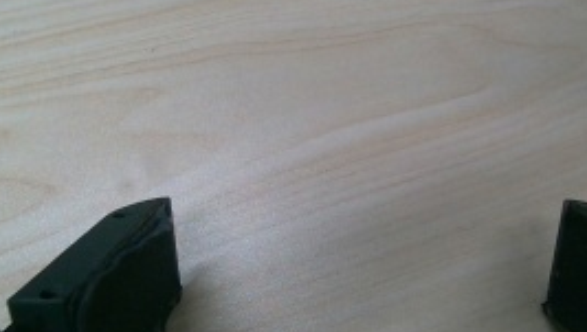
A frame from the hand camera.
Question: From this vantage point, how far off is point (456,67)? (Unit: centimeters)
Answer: 14.2cm

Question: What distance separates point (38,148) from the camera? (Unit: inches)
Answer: 5.2in

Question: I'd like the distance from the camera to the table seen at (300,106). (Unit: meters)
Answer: 0.136m

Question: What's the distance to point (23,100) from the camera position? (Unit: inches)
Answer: 5.6in

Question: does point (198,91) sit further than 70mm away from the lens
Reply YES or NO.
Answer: YES

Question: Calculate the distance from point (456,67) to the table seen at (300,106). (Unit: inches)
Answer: 1.9in

